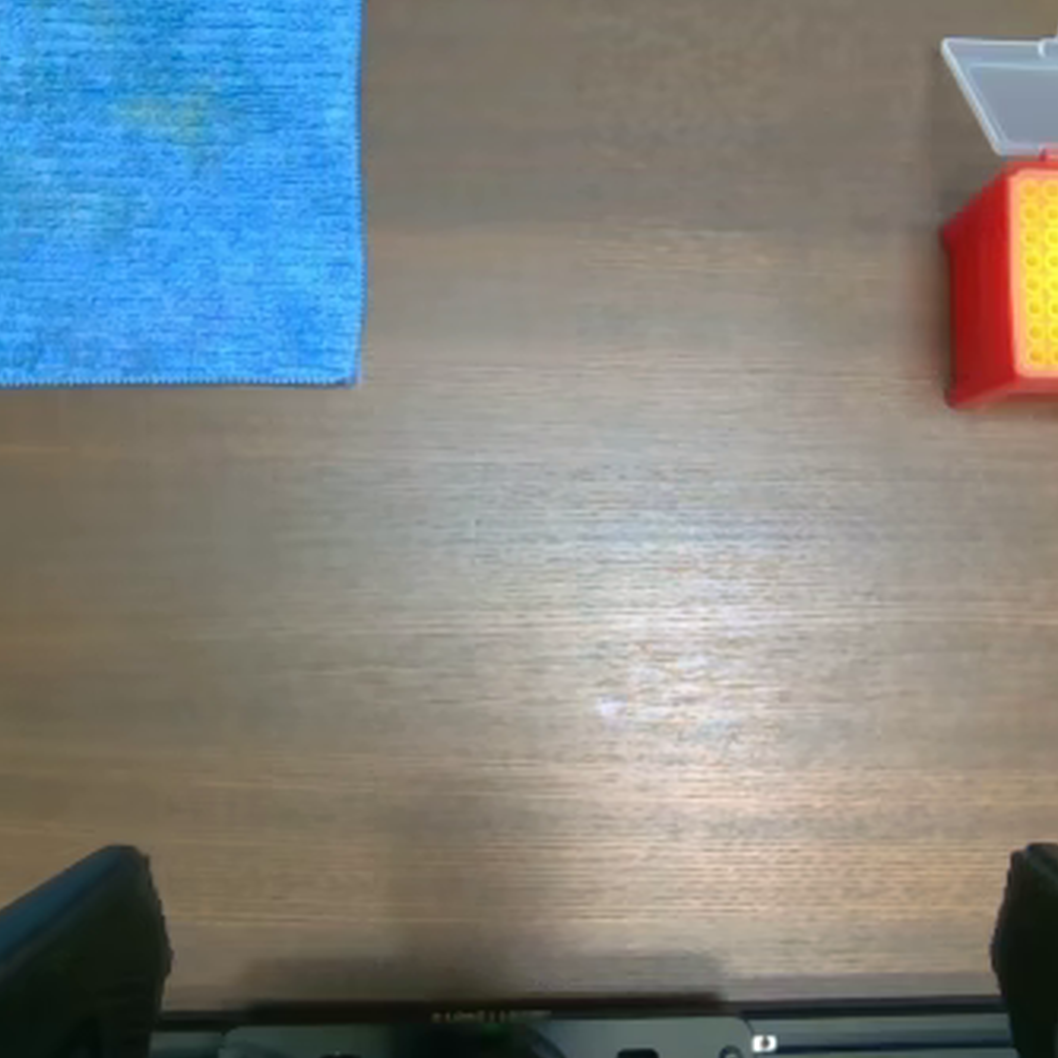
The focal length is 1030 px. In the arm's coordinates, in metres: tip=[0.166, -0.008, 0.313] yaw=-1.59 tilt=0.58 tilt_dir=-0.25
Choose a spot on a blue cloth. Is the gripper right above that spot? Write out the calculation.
Blue cloth: at (156, 118)
Where the gripper would land: (488, 692)
Offset right in the image: about -0.144 m
Offset up in the image: about 0.233 m
Image right, in the arm's axes = (cos(yaw), sin(yaw)) = (cos(-1.59), sin(-1.59)) = (-0.019, -1.000)
Image up, in the arm's axes = (-sin(yaw), cos(yaw)) = (1.000, -0.019)
Move = offset right * image right + offset up * image up = -0.144 * (-0.019, -1.000) + 0.233 * (1.000, -0.019) = (0.236, 0.140) m
Target = tip + move = (0.166, -0.008) + (0.236, 0.140) = (0.402, 0.132) m
Length of the move = sqrt(0.236^2 + 0.140^2) = 0.274 m
Lined up (within 0.02 m)? 0.274 >= 0.02, so no
